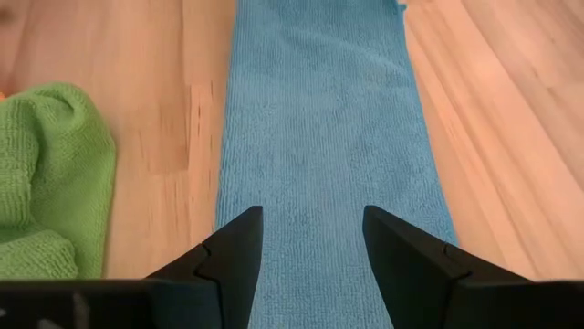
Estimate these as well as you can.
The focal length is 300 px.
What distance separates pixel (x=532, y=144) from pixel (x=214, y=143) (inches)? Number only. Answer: 8.8
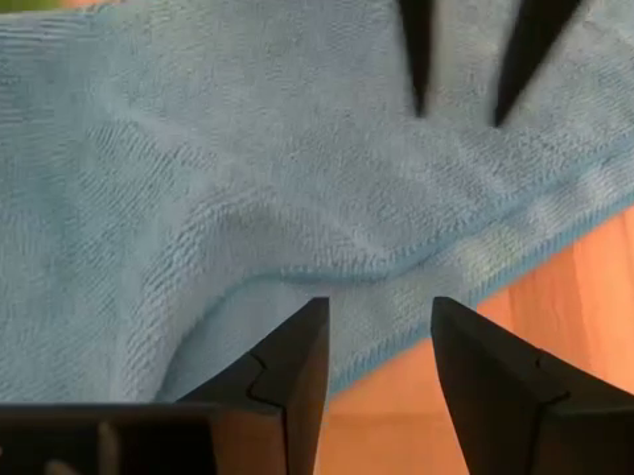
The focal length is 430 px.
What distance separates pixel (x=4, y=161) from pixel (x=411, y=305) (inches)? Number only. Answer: 5.3
